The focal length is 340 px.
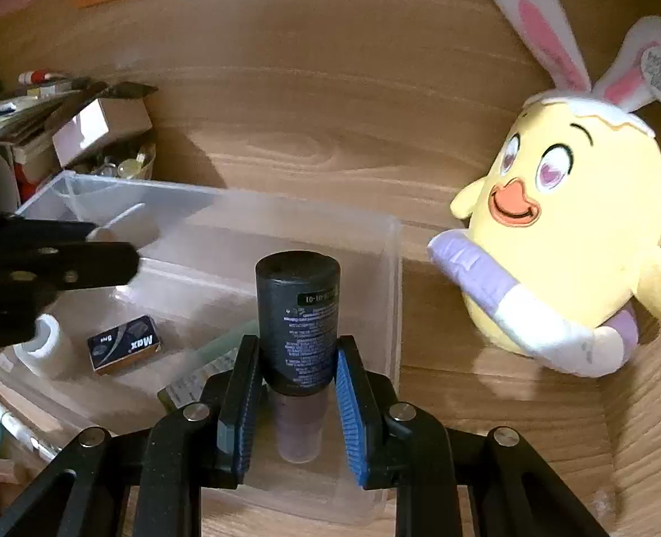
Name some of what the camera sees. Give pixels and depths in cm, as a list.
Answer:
- dark capped bottle (298, 316): 9.8 cm

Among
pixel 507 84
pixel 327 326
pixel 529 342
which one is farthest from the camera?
pixel 507 84

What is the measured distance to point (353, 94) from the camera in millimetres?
256

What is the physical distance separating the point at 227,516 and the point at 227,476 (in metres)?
0.113

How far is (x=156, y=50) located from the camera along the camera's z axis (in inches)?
9.41

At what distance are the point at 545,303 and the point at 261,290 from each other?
0.143m

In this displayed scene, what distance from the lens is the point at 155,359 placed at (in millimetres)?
194

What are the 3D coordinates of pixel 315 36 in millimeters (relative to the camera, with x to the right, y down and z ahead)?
(-7, -181, 226)

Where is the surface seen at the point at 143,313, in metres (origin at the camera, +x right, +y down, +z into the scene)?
(-0.131, 0.033, 0.218)

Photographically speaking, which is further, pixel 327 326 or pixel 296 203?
pixel 296 203

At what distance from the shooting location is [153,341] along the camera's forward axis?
190 mm

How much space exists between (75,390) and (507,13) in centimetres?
39.5

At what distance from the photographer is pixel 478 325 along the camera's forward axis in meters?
0.218

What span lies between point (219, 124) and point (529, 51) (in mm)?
280

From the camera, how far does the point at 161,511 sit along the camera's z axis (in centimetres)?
4.2

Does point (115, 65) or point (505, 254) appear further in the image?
point (115, 65)

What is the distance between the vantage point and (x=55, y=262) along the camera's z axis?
0.088 metres

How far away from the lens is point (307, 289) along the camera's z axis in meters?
0.096
